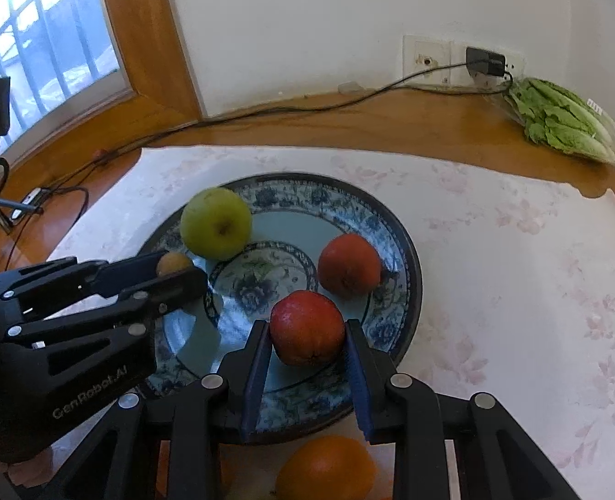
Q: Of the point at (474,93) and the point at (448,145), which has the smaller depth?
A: The point at (448,145)
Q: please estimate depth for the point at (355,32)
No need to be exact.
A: 329 mm
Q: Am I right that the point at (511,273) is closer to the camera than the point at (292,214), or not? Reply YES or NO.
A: YES
